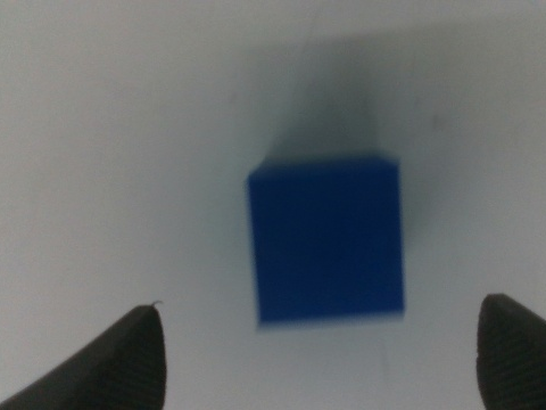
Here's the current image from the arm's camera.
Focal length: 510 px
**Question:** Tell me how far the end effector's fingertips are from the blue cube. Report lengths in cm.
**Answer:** about 6.1 cm

